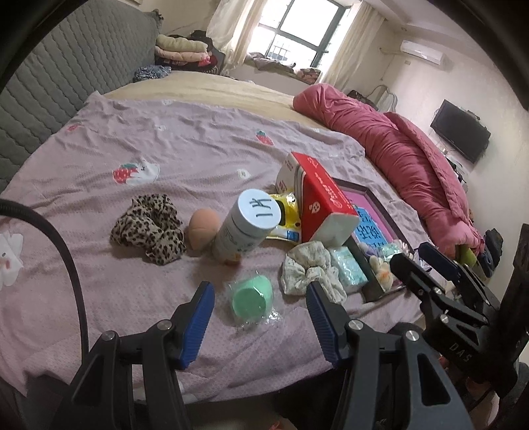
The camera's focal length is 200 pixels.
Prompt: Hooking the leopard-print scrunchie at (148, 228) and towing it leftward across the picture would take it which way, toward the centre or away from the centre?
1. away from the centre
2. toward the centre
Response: 1.

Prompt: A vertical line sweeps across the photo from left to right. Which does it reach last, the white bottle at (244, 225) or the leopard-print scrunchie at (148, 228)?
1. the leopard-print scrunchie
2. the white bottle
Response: 2.

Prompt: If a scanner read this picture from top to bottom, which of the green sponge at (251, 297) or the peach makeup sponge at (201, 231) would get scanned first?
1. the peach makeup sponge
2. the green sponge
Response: 1.

